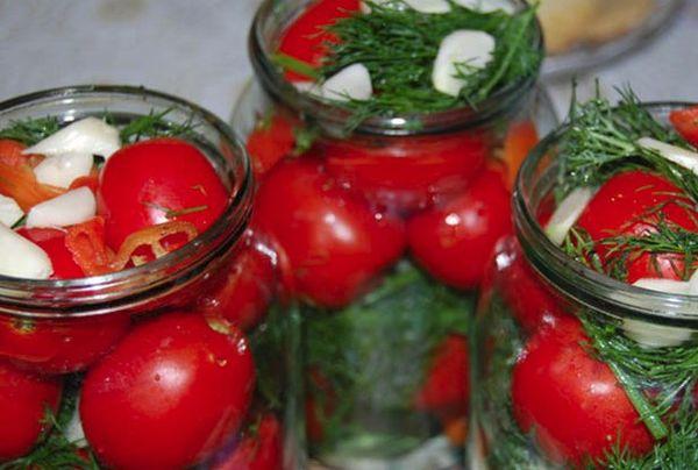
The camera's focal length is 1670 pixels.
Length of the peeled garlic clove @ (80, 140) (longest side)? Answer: Roughly 0.029 meters at its longest.
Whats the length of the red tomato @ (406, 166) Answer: I'd put the red tomato @ (406, 166) at 0.049 meters.
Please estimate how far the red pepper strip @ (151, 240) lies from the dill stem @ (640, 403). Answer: Close to 0.141 meters.
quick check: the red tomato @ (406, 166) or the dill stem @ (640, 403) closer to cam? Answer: That would be the dill stem.
